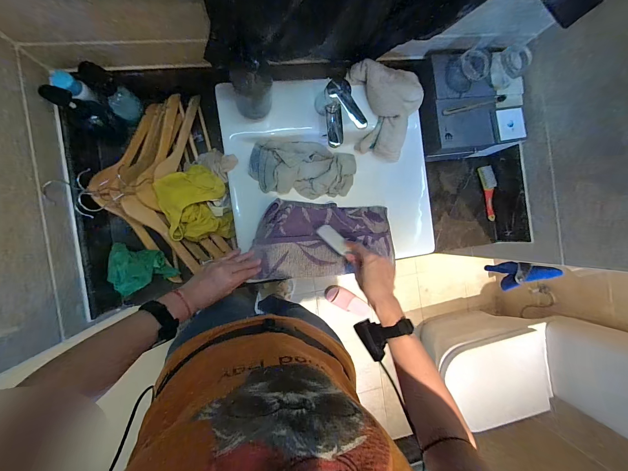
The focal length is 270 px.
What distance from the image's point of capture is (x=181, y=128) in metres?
0.61

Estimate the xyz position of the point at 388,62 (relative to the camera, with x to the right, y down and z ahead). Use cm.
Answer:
(17.3, -40.2, 61.9)

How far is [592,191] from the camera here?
573 millimetres

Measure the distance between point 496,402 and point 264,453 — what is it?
1.52 meters

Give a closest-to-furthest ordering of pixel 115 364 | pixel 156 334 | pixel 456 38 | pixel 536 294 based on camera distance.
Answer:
pixel 115 364, pixel 156 334, pixel 456 38, pixel 536 294

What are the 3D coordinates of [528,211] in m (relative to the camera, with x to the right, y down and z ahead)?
(0.570, -0.063, 0.705)

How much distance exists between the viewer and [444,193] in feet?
2.53

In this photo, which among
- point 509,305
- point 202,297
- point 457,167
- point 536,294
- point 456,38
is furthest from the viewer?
point 509,305

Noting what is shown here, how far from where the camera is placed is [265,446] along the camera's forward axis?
0.20m

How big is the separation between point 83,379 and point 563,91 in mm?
1065

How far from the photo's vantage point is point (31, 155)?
0.45m

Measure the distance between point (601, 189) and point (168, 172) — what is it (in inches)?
35.77

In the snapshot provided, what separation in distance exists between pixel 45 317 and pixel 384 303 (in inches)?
22.34

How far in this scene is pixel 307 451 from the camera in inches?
7.80

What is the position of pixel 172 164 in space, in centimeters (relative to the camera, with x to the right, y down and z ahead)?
(-30.9, -15.5, 57.9)

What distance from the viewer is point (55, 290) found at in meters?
0.47

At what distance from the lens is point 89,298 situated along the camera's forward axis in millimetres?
534

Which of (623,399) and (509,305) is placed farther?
(509,305)

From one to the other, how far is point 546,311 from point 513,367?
1.010 ft

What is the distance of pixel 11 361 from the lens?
1.212ft

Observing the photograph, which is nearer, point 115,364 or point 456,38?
point 115,364

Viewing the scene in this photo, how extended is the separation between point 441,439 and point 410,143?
1.859 feet

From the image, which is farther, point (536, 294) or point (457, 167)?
point (536, 294)
